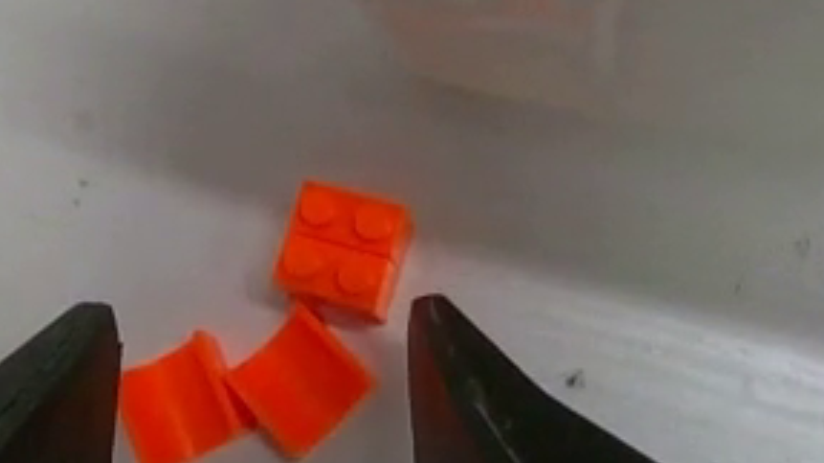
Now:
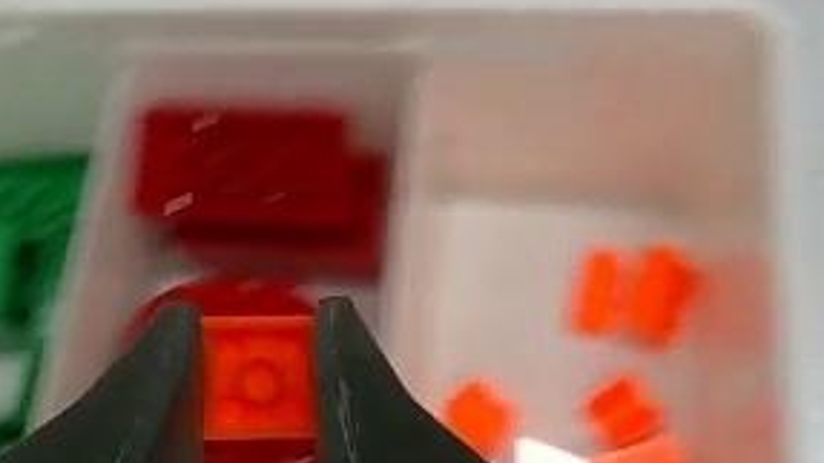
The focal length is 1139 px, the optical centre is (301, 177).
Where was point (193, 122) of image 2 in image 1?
out of view
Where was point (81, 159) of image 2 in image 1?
out of view
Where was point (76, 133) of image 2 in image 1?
out of view
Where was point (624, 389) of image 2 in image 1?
out of view
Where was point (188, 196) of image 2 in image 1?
out of view
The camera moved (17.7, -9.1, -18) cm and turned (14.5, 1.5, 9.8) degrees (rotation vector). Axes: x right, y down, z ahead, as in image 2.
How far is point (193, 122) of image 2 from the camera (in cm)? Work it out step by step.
In image 1: out of view, so can't triangulate
Depth ≈ 33.0 cm
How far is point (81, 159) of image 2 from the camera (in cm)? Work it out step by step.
In image 1: out of view, so can't triangulate
Depth ≈ 36.5 cm
